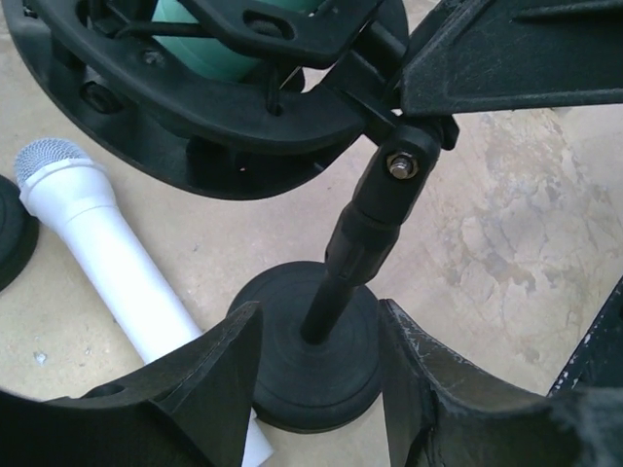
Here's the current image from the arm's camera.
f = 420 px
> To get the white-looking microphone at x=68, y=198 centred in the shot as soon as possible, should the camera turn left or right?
left
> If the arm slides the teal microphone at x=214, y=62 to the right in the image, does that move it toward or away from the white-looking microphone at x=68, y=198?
away from
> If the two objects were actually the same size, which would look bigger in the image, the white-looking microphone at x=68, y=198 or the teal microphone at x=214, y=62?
the teal microphone
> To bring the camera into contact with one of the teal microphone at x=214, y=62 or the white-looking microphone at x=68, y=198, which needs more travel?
the white-looking microphone
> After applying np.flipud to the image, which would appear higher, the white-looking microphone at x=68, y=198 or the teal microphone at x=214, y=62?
the white-looking microphone
